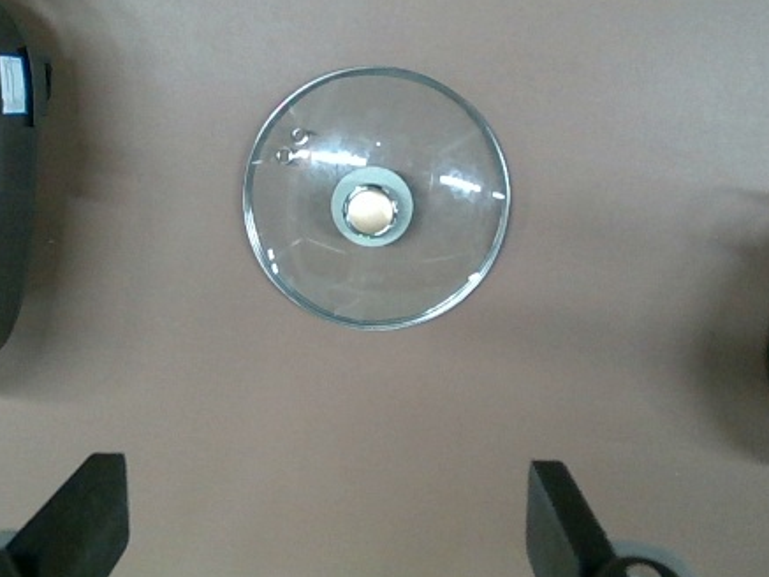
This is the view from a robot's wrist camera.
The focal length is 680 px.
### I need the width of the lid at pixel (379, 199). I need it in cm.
24.1 centimeters

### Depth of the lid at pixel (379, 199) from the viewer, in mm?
580 millimeters

